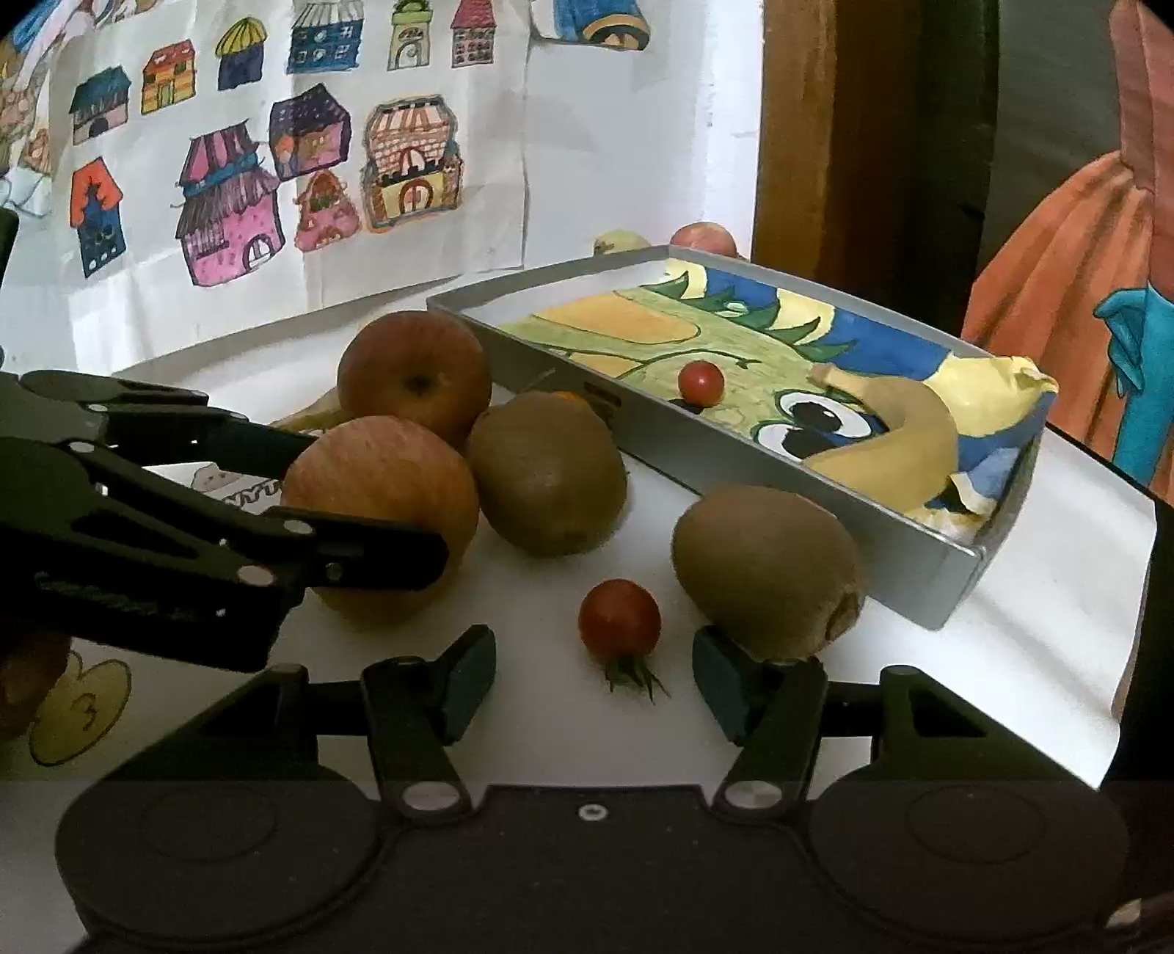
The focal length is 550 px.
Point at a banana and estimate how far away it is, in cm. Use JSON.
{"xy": [902, 468], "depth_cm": 19.6}
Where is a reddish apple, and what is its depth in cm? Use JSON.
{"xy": [413, 365], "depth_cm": 21.9}
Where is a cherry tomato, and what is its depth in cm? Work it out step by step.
Location: (698, 382)
Opposite edges: (678, 384), (724, 384)
Apparent span = 724 - 678 = 46 px
True span ≈ 2.4 cm
Distance from the camera = focal length × true span / apparent span = 550 × 2.4 / 46 = 28.7 cm
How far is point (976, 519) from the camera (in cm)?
19.2
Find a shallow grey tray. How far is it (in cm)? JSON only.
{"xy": [919, 571], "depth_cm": 15.5}
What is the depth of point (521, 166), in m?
0.39
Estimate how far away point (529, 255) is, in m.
0.44
